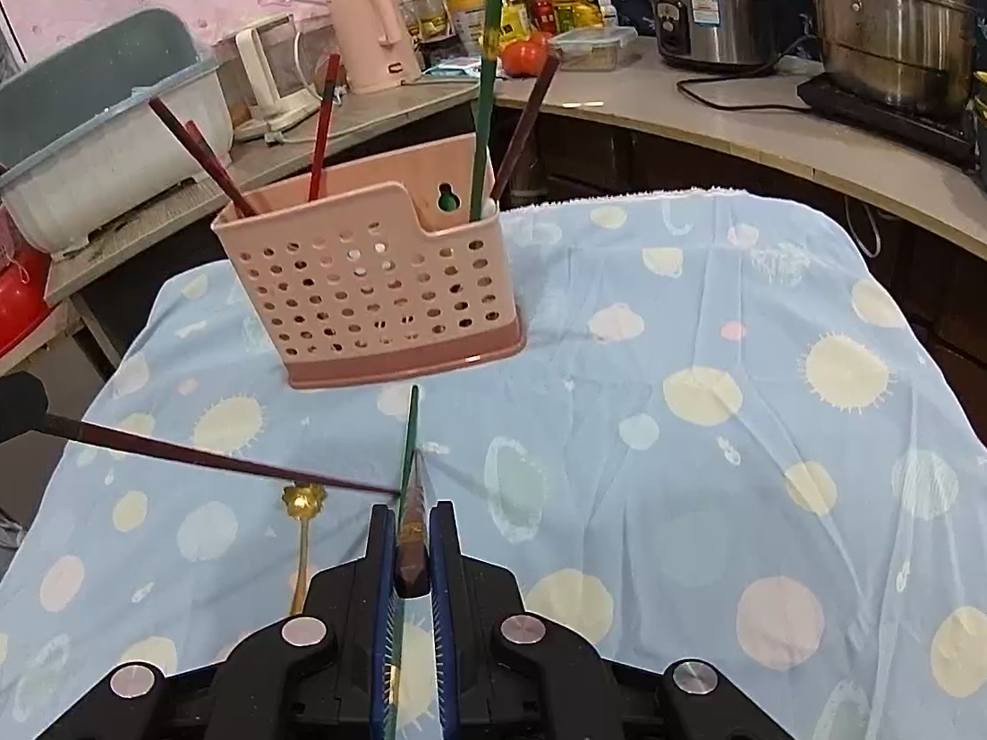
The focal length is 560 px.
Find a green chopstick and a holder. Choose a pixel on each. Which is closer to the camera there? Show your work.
Green chopstick: pixel (492, 1), depth ≈ 23.3 cm
Holder: pixel (368, 284), depth ≈ 36.2 cm
Depths: 23.3 < 36.2
Closer to the camera: green chopstick
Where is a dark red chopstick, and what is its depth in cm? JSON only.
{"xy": [333, 62], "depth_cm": 33.4}
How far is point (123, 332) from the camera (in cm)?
78.7
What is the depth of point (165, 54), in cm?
79.7
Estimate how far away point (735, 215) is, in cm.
42.8
